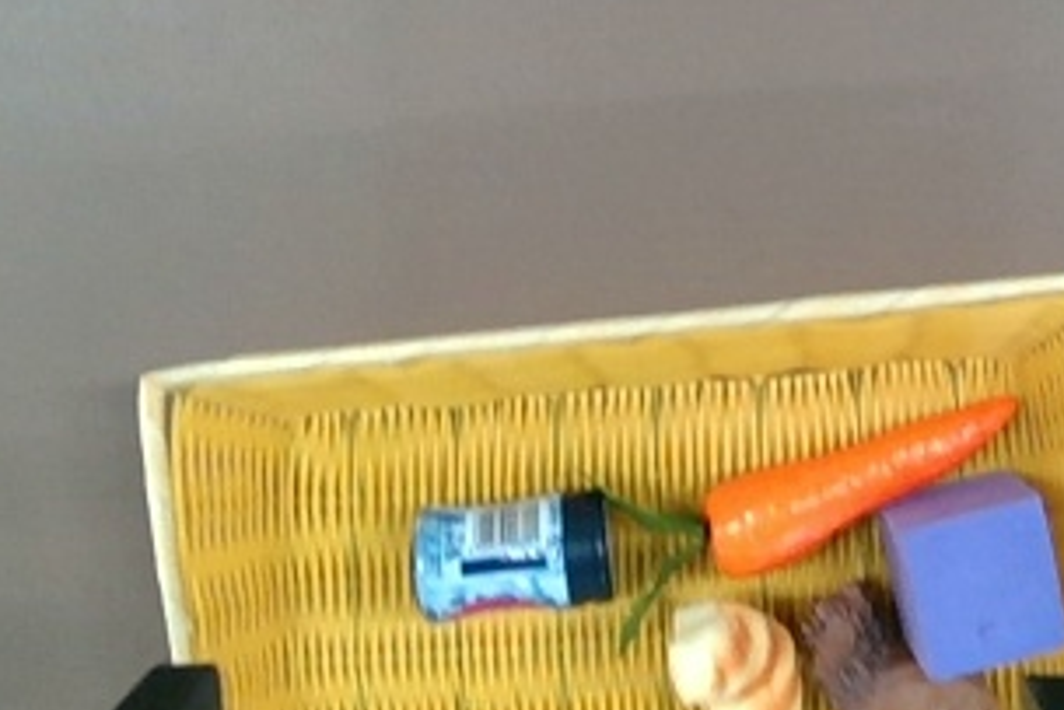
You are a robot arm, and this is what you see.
the purple block, width
I'd say 6.2 centimeters.
